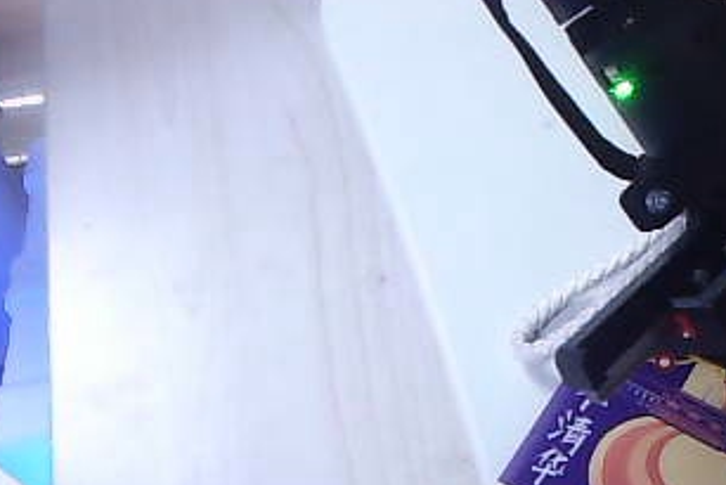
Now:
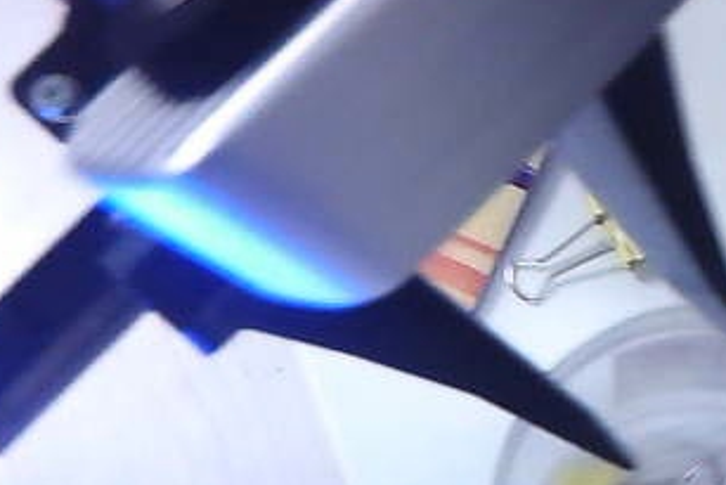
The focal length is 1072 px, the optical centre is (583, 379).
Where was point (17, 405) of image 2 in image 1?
moved
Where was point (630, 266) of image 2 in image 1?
out of view
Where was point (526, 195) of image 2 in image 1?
out of view
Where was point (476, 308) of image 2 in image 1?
out of view
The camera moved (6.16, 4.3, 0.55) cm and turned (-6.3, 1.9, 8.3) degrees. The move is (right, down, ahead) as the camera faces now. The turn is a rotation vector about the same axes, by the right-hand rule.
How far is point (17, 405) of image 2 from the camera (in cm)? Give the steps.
In image 1: it moved, so can't triangulate
Depth: about 15.9 cm
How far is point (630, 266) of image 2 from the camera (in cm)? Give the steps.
In image 1: out of view, so can't triangulate
Depth: about 31.8 cm
